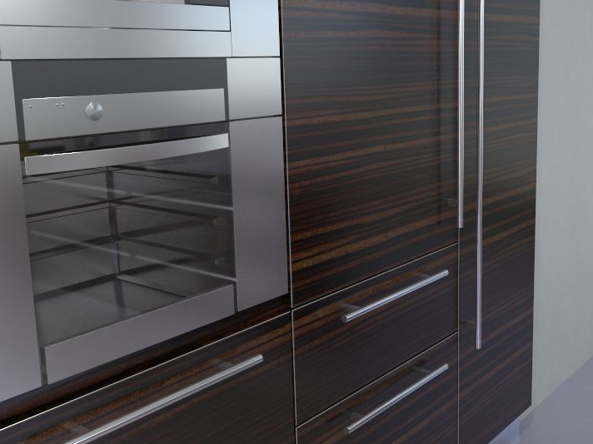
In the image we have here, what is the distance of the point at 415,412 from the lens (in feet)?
7.39

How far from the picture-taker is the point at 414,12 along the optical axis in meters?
2.01

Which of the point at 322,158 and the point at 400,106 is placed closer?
the point at 322,158

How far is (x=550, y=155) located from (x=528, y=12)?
0.69 m

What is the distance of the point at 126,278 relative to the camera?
140cm

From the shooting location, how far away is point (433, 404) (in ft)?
7.66

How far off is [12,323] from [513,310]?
6.40 feet

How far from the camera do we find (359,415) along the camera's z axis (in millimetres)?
1989

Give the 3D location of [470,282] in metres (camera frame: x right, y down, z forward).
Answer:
(0.58, 0.20, 2.43)

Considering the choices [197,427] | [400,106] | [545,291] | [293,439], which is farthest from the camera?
[545,291]

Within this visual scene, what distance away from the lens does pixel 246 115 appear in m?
1.58

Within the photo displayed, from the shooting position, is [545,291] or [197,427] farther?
[545,291]

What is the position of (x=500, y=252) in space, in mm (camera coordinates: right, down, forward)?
(720, 108, 2581)

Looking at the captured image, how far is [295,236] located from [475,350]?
3.50 ft

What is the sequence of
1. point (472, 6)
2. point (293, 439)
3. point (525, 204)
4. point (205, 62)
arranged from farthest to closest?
point (525, 204) → point (472, 6) → point (293, 439) → point (205, 62)

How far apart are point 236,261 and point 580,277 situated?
232cm

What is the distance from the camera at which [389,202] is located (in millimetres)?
2022

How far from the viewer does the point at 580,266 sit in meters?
3.39

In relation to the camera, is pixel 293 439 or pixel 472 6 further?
pixel 472 6

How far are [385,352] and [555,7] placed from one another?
1657mm

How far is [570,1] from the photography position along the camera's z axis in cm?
297

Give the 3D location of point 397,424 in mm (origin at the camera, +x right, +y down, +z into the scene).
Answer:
(298, 594, 2184)

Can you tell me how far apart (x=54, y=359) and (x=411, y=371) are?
1.19m
